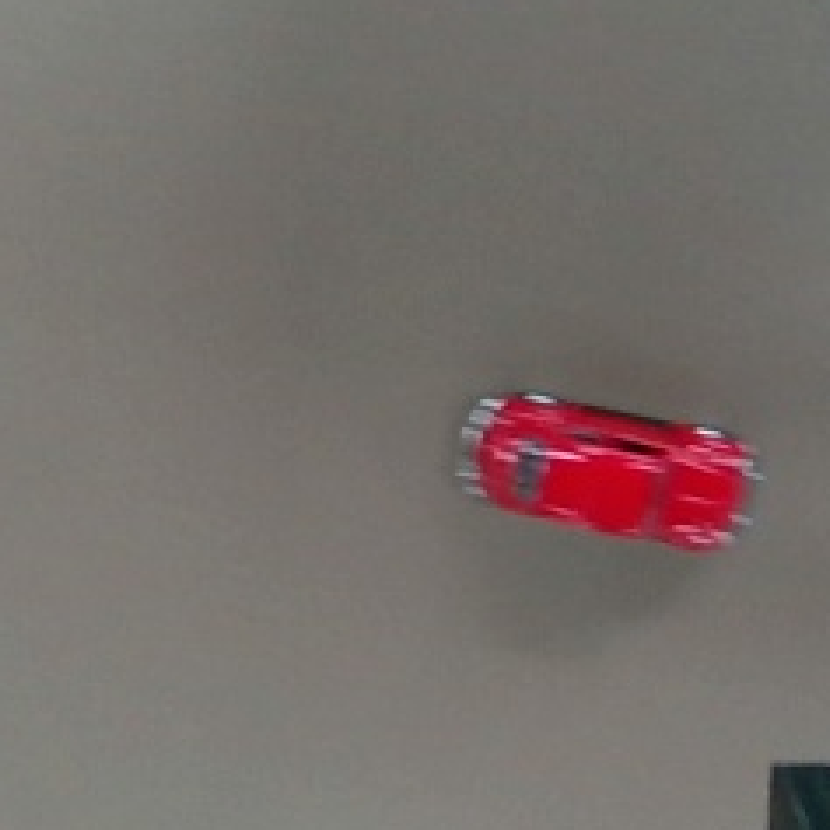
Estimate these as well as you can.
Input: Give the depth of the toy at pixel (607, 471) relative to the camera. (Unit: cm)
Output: ~45.1 centimeters
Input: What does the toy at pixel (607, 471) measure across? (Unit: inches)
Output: ~1.6 inches
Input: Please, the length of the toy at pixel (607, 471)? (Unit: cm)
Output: ~9.8 centimeters
